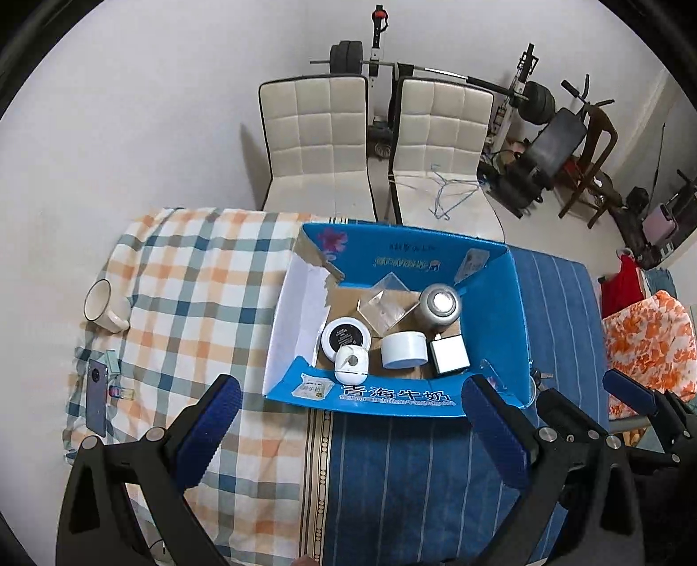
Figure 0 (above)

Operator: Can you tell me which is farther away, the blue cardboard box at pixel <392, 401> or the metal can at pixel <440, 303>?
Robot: My answer is the metal can.
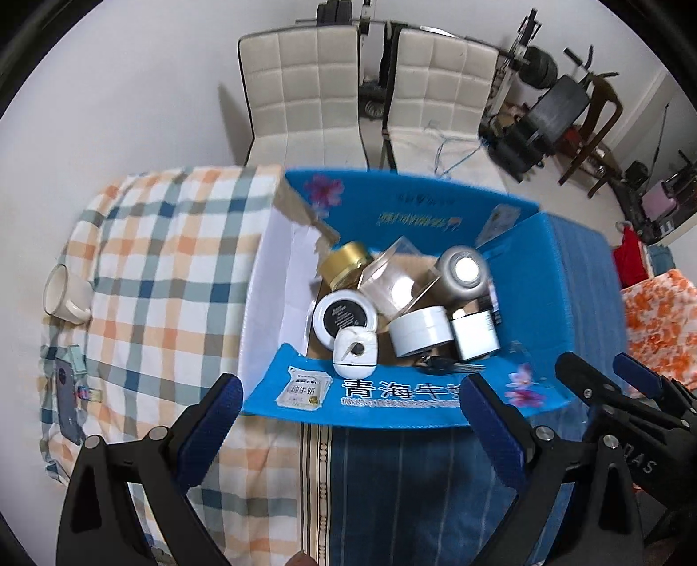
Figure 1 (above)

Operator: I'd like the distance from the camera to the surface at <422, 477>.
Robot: Somewhere near 0.264 m.
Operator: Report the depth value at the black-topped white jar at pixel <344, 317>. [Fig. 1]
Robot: Approximately 0.306 m.
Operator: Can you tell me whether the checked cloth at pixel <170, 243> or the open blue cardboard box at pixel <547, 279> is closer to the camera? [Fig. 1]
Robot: The open blue cardboard box is the nearer one.
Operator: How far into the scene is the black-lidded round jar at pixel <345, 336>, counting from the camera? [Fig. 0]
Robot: Approximately 0.396 m.
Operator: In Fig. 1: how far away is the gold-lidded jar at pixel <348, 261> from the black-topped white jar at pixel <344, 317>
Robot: About 0.062 m apart.
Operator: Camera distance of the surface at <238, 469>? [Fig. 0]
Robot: I'd say 0.318 m.
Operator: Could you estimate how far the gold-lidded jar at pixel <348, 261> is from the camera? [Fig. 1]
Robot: Around 0.301 m.
